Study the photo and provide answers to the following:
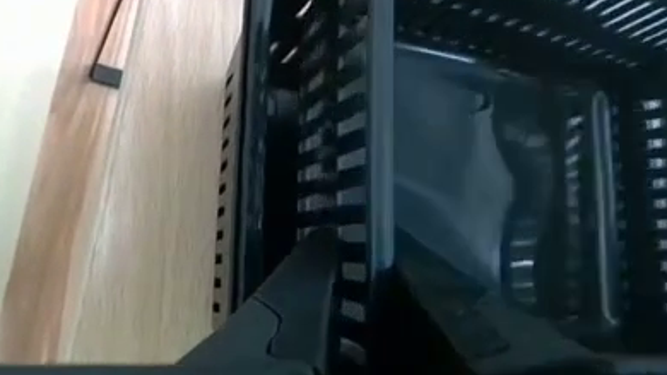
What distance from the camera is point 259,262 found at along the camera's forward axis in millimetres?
130

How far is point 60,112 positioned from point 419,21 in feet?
0.707

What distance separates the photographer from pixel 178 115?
17.9 cm

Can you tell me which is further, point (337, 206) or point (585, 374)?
point (337, 206)

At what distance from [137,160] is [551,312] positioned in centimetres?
15.0

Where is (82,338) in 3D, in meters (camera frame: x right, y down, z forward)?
(-0.072, 0.043, 0.156)

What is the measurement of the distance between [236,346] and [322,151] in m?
0.067

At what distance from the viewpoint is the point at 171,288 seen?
170 mm

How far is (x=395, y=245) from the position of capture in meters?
0.096

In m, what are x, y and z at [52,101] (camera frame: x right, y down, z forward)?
(-0.155, -0.047, 0.293)

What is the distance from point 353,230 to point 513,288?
0.111 metres

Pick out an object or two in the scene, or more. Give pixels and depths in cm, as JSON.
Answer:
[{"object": "perforated side wall", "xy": [361, 187], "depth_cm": 10.1}]

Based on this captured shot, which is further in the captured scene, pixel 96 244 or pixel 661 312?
pixel 661 312

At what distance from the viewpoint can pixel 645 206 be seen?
8.34 inches

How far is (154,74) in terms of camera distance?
0.584 ft

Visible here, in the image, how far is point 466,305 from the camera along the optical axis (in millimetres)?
74

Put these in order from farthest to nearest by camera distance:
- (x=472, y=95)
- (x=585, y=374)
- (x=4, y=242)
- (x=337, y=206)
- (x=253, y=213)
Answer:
(x=4, y=242) → (x=472, y=95) → (x=253, y=213) → (x=337, y=206) → (x=585, y=374)

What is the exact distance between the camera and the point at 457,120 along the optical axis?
189 mm
